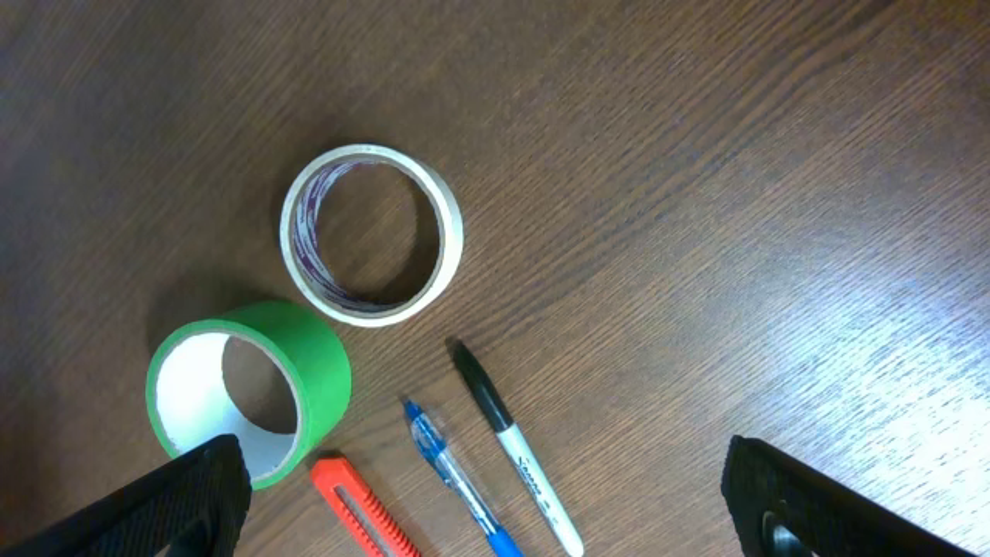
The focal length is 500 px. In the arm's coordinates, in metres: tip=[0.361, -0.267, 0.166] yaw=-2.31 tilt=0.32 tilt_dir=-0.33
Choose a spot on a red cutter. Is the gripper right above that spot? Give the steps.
Red cutter: pixel (359, 509)
Going straight down, the gripper lands at: (535, 299)
Error right in the picture ~ -0.102 m
Error up in the picture ~ -0.129 m
Picture right, in the arm's axes = (cos(yaw), sin(yaw)) = (cos(-2.31), sin(-2.31)) = (-0.674, -0.739)
Picture up, in the arm's axes = (-sin(yaw), cos(yaw)) = (0.739, -0.674)
Move = error right * picture right + error up * picture up = -0.102 * (-0.674, -0.739) + (-0.129) * (0.739, -0.674) = (-0.027, 0.162) m
Goal = tip + move = (0.361, -0.267) + (-0.027, 0.162) = (0.334, -0.105) m
Length of the move = sqrt((-0.027)**2 + 0.162**2) = 0.164 m
Lined up (within 0.02 m)? 0.164 >= 0.02, so no
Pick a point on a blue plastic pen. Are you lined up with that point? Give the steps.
Blue plastic pen: pixel (430, 443)
Going straight down, the gripper lands at: (535, 299)
Error right in the picture ~ -0.057 m
Error up in the picture ~ -0.082 m
Picture right, in the arm's axes = (cos(yaw), sin(yaw)) = (cos(-2.31), sin(-2.31)) = (-0.674, -0.739)
Picture up, in the arm's axes = (-sin(yaw), cos(yaw)) = (0.739, -0.674)
Move = error right * picture right + error up * picture up = -0.057 * (-0.674, -0.739) + (-0.082) * (0.739, -0.674) = (-0.022, 0.097) m
Goal = tip + move = (0.361, -0.267) + (-0.022, 0.097) = (0.339, -0.170) m
Length of the move = sqrt((-0.022)**2 + 0.097**2) = 0.099 m
Lined up (within 0.02 m)? 0.099 >= 0.02, so no
